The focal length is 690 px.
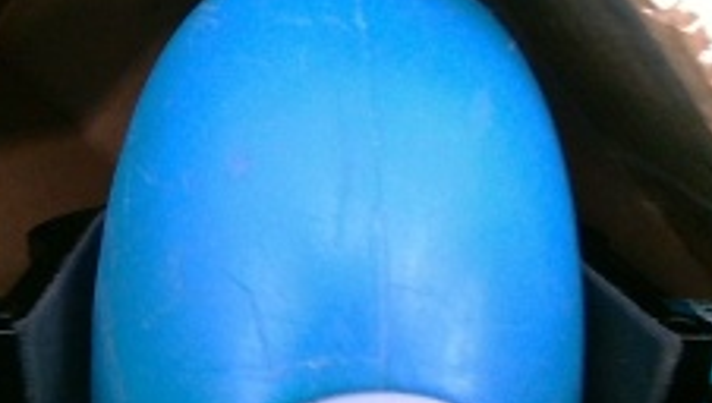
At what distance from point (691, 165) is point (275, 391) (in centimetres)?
5.5

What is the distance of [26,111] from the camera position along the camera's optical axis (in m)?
0.180

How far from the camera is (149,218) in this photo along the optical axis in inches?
2.95

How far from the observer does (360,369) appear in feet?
0.230

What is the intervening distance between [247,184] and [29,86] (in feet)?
0.496

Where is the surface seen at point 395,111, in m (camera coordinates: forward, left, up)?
(0.078, -0.004, 0.010)

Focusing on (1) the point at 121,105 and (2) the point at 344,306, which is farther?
(1) the point at 121,105

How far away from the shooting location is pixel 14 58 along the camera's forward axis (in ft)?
0.633

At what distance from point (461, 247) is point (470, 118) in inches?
0.60

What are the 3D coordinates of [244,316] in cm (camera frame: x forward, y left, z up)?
(7.0, 1.2, -1.2)

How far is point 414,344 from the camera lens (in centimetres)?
7.2

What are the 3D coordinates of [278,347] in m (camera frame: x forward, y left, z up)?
(0.070, 0.008, -0.015)

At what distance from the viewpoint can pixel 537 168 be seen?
84mm

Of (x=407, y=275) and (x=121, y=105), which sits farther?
(x=121, y=105)

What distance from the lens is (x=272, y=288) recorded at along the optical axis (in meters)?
0.071

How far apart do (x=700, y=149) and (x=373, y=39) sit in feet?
0.121

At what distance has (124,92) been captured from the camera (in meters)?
0.204

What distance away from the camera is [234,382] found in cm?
6.9

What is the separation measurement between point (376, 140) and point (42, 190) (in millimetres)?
108
